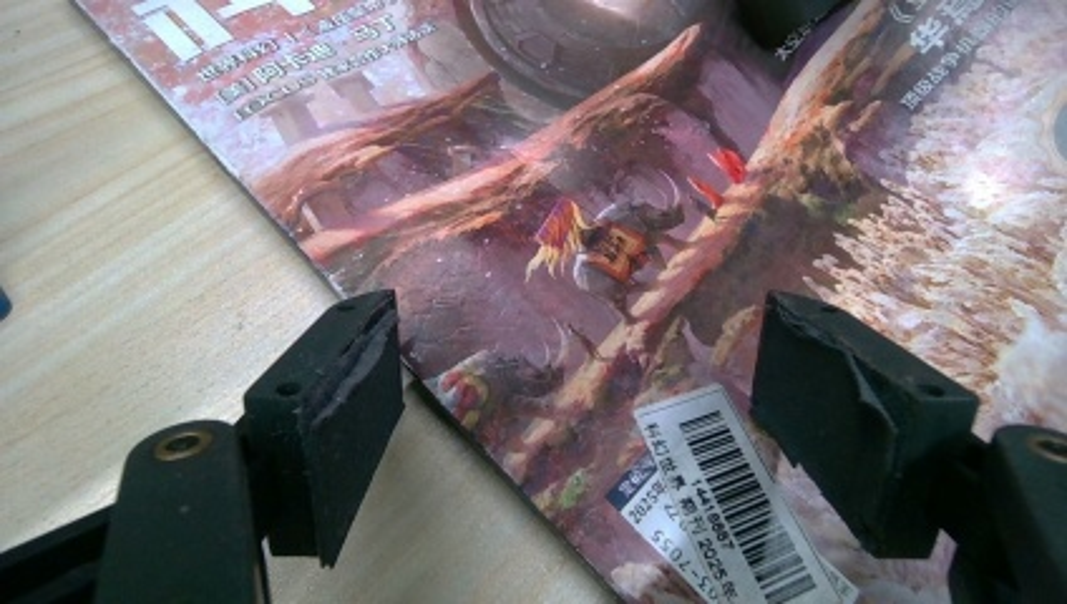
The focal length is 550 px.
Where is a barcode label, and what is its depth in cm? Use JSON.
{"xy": [758, 559], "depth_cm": 9.8}
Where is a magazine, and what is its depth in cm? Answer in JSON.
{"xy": [572, 167], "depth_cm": 14.1}
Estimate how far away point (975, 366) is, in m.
0.108
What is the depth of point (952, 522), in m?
0.065
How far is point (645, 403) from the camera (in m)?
0.113
